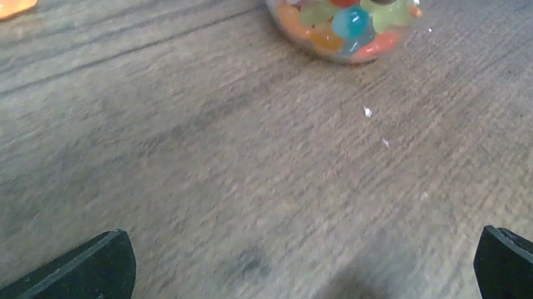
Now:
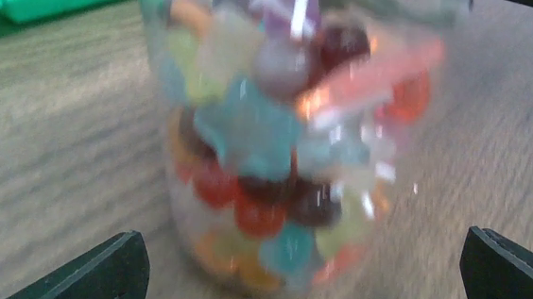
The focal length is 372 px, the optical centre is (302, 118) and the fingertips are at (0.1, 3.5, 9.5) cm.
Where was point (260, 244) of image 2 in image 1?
[336, 13]
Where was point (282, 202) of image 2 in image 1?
out of view
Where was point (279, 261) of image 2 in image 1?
[345, 30]
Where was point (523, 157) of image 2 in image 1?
[513, 30]
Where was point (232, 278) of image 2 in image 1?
[307, 42]
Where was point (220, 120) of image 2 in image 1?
out of view
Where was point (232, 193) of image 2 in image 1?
out of view
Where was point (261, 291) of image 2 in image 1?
[324, 54]
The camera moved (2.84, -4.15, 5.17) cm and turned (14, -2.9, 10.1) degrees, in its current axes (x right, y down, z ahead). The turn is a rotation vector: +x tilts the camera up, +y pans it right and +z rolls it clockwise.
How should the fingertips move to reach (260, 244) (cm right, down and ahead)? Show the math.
In image 1: (336, 13)
Lens distortion: small
Without the rotation = (336, 13) rotated by (-14, 2.9, -10.1) degrees = (343, 100)
Parallax in y = 100 - 244 = -144 px
Pixels from centre = 100 - 118 = -18 px
Depth = (focal length × move down - pixels from centre × move ahead) / parallax = (372 × (-4.15) - (-18) × 5.17) / (-144) = (-1543.8 - (-93.06)) / (-144) = -1450.74 / (-144) = 10.1 cm
Right of the camera = (x - centre x) × depth / focal length = (260 - 302) × 10.1 / 372 = -1.1 cm
Down from the camera = (y - centre y) × depth / focal length = (244 - 118) × 10.1 / 372 = 3.4 cm
Offset = (right, down, depth) - fingertips = (-1.1, 3.4, 10.1) - (0.1, 3.5, 9.5) = (-1.2, -0.1, 0.6) cm
Between the fingers? maybe
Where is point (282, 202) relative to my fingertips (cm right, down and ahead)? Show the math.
In image 1: out of view, so can't triangulate
Depth by eye ≈ 8.5 cm
Right of the camera = (x - centre x) × depth / focal length = (282 - 302) × 8.5 / 372 = -0.5 cm
Down from the camera = (y - centre y) × depth / focal length = (202 - 118) × 8.5 / 372 = 1.9 cm
Offset = (right, down, depth) - fingertips = (-0.5, 1.9, 8.5) - (0.1, 3.5, 9.5) = (-0.6, -1.6, -1.0) cm
Between the fingers? no
